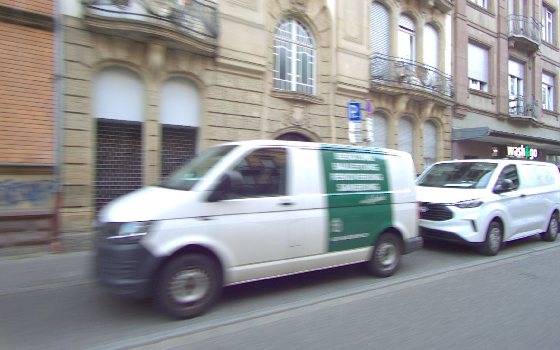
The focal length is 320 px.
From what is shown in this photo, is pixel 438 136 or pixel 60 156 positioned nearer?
pixel 60 156

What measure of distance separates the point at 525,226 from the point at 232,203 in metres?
7.32

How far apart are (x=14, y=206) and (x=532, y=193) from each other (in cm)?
1070

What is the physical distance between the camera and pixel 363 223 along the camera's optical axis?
14.8 ft

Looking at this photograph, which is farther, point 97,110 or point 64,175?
point 97,110

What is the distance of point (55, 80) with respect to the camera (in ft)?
19.1

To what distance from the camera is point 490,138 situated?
13.7 meters

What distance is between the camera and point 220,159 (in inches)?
140

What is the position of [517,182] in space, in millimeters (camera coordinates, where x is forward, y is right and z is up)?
(7190, 5285, -165)

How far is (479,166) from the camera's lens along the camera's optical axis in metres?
7.15

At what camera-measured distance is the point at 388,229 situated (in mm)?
5102

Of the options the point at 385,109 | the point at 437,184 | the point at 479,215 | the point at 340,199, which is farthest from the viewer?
the point at 385,109

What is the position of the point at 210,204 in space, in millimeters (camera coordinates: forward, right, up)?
(3385, -746, -302)

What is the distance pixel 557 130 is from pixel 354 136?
17.9 m

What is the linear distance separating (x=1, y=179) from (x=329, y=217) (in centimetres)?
564

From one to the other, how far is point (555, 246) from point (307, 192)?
6.47 metres

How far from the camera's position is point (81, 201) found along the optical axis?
5990 mm

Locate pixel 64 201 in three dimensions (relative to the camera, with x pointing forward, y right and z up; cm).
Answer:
(585, -404, -48)

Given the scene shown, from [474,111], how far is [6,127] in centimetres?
1559

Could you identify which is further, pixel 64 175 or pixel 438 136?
pixel 438 136

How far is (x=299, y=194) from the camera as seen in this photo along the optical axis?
3.97m

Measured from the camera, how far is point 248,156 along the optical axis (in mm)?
3698

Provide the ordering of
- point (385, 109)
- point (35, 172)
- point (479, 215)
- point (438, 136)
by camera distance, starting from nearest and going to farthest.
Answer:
point (35, 172) → point (479, 215) → point (385, 109) → point (438, 136)
